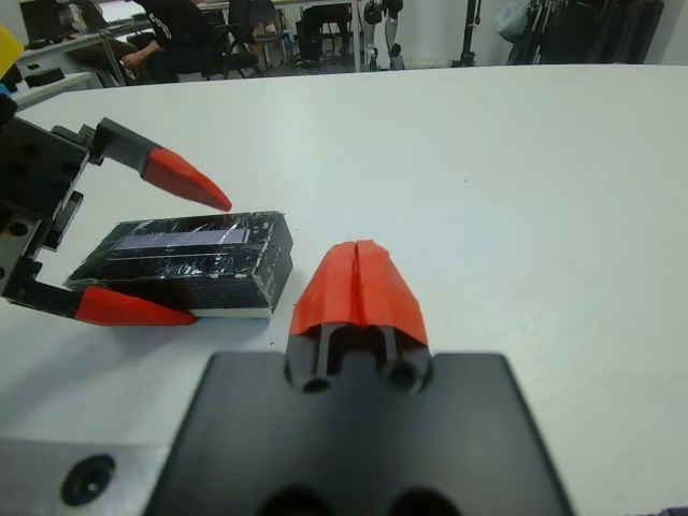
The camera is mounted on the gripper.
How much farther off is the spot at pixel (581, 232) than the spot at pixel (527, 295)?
25 mm
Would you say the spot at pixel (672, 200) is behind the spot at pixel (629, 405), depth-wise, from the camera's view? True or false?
true
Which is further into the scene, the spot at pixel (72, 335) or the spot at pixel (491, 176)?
the spot at pixel (491, 176)
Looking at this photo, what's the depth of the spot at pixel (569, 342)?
136 mm
